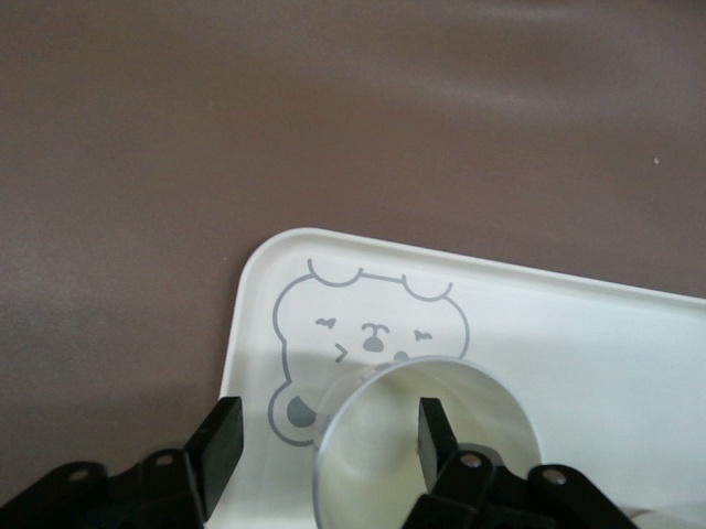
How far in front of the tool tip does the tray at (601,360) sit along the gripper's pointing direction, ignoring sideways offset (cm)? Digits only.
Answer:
7.9
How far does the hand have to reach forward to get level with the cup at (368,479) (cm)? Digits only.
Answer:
3.4
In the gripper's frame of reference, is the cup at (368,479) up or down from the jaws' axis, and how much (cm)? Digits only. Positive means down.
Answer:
4.1
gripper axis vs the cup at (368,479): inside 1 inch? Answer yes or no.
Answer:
no
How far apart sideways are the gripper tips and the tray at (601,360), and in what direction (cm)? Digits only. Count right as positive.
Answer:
15.0
